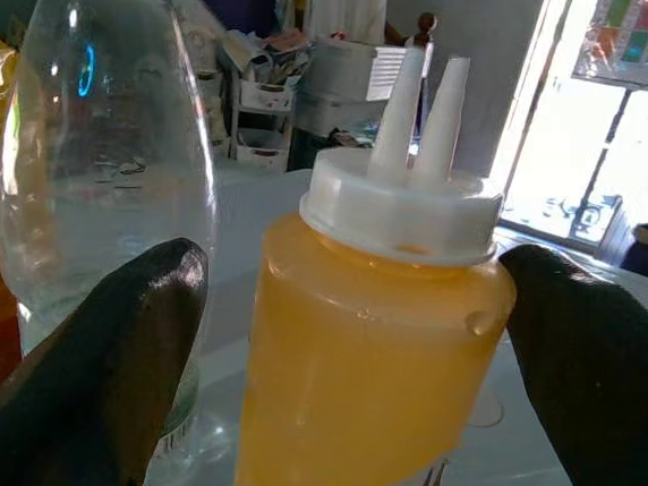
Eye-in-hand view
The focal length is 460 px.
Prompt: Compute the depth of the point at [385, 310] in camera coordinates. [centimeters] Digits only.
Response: 7.5

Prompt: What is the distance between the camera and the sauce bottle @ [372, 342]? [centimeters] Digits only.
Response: 7.7

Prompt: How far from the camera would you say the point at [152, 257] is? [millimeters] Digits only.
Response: 82

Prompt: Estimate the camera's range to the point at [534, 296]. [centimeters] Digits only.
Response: 8.6

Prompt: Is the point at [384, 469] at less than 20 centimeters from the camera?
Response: Yes.

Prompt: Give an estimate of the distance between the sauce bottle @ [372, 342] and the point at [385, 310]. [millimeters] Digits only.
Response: 6

